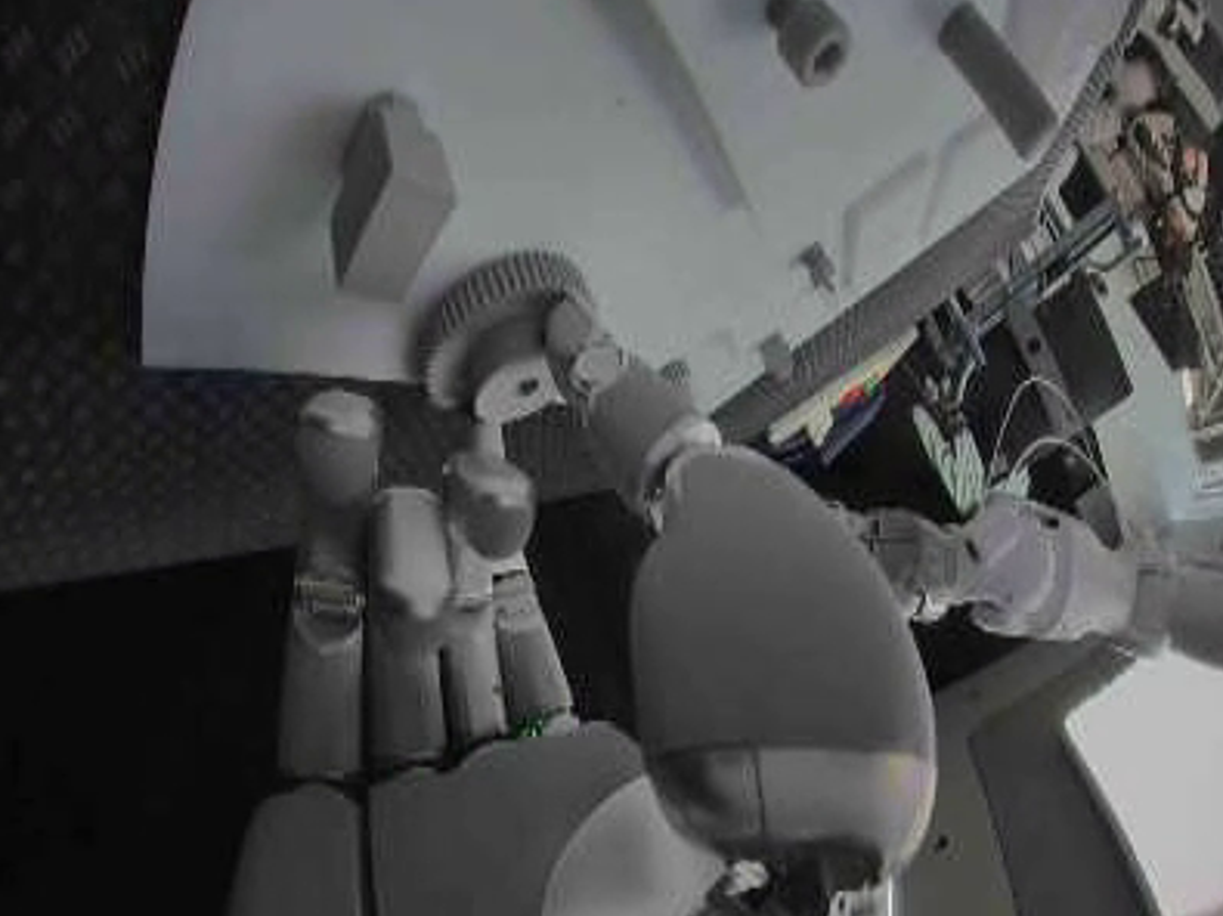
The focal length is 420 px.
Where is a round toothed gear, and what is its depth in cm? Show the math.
Location: (506, 295)
Endpoints: (423, 375), (569, 260)
Apparent size = sqrt((569 - 423)^2 + (375 - 260)^2) = 186 px
Actual size ≈ 5.0 cm
Depth = focal length * actual size / apparent size = 420 * 5.0 / 186 = 11.3 cm
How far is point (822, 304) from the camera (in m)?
0.26
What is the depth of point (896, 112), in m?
0.10
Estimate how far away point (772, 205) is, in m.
0.13
